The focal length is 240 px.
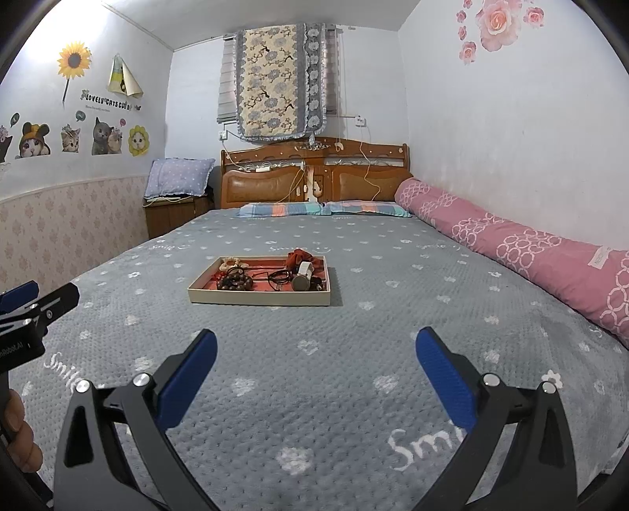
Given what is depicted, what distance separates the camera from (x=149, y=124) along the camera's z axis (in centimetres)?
171.9

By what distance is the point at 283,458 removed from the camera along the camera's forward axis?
0.185 m

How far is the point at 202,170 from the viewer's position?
1.937m

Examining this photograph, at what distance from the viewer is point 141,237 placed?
6.031 feet

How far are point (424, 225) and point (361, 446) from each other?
4.707 feet

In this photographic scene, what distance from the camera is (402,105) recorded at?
1946 mm

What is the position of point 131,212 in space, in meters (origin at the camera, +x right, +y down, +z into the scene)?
(-1.632, -0.408, 1.676)

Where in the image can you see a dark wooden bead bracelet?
(235, 282)

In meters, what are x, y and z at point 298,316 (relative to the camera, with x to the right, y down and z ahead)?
(-0.034, 0.116, 0.475)

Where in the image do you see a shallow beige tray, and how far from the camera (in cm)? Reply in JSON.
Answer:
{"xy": [260, 298], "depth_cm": 50.7}

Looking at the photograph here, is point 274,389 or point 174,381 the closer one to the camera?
point 174,381

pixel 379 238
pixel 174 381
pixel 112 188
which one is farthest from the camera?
pixel 112 188

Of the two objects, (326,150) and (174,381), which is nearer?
(174,381)

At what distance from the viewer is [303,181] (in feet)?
6.765

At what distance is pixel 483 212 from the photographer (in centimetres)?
104.2

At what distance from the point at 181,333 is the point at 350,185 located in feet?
6.262

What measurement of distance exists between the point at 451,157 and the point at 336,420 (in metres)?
1.695

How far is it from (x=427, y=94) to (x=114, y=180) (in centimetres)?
265.0

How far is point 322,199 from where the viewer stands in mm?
2081
